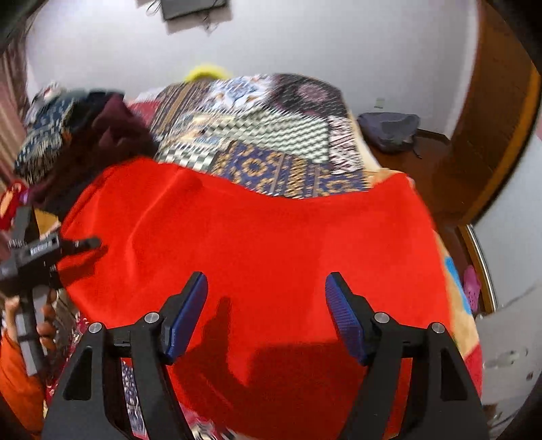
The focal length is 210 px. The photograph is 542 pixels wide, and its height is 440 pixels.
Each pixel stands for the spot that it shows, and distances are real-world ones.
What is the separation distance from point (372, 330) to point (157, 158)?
437 mm

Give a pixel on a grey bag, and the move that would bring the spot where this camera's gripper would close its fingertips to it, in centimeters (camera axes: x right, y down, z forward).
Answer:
(389, 129), offset (79.9, -64.7, 93.1)

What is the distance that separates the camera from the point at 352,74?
3.473 feet

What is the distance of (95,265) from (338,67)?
154.7cm

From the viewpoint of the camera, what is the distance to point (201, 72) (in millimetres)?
1065

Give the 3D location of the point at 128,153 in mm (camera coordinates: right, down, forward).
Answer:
(-243, -127, 300)

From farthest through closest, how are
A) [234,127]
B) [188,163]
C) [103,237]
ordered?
1. [234,127]
2. [188,163]
3. [103,237]

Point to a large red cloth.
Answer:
(265, 244)

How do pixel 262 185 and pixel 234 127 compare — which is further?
pixel 234 127

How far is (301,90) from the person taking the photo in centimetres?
54.9

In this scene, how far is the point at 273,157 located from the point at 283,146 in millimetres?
70

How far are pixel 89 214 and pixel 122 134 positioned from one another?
14.4cm

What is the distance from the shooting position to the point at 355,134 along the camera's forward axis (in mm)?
480

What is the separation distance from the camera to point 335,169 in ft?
1.277

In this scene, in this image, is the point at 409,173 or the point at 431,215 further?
the point at 409,173

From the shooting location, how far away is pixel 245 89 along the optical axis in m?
0.533

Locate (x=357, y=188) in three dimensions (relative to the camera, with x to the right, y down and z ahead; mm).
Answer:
(144, -56, 300)

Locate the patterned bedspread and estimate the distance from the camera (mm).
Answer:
[257,134], 447 mm

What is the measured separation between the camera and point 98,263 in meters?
0.217

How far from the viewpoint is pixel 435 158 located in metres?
1.171

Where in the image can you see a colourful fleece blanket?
(457, 304)
